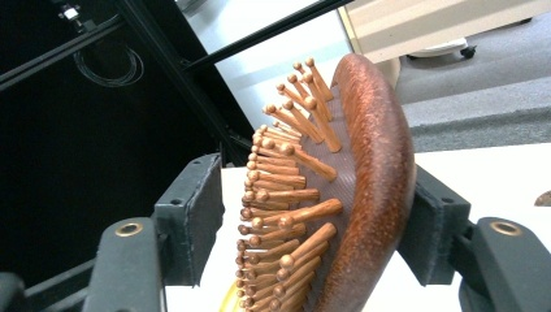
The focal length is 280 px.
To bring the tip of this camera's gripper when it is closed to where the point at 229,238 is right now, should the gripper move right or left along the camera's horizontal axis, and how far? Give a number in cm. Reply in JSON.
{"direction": "left", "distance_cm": 7.0}

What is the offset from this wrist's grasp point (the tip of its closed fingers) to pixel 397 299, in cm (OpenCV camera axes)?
(8.8, 10.7, 10.9)

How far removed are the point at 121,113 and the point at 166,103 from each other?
0.723ft

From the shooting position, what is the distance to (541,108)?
1036 millimetres

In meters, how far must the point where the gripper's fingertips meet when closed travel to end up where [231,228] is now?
0.305

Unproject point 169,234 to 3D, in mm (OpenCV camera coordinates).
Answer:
(-31, 23, 82)

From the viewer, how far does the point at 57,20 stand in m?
1.094

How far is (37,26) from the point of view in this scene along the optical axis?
1.047 meters

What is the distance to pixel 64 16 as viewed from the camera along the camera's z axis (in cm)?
109.2

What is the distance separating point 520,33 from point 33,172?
89.42 inches

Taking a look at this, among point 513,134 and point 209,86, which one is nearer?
point 513,134

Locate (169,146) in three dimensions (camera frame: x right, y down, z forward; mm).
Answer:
(-526, -47, 1410)

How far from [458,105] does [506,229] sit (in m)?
1.430

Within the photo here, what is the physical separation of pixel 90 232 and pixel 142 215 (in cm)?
21.6

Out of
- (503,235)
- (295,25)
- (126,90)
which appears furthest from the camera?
(126,90)

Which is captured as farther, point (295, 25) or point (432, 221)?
point (295, 25)

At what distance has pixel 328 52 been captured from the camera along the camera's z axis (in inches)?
50.56

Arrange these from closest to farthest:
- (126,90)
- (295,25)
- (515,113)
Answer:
(295,25), (515,113), (126,90)

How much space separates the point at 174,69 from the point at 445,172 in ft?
4.138

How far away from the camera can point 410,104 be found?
1439 millimetres

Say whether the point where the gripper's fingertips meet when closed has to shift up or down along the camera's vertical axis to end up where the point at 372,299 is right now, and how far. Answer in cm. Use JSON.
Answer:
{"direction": "down", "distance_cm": 11.1}

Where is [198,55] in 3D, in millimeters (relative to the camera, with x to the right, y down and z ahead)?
(-356, -466, 1308)

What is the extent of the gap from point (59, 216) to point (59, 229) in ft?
0.161

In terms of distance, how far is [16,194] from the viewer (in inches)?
38.66

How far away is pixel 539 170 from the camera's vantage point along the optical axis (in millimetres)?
264

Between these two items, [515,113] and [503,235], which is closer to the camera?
[503,235]

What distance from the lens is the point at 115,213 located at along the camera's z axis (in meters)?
1.219
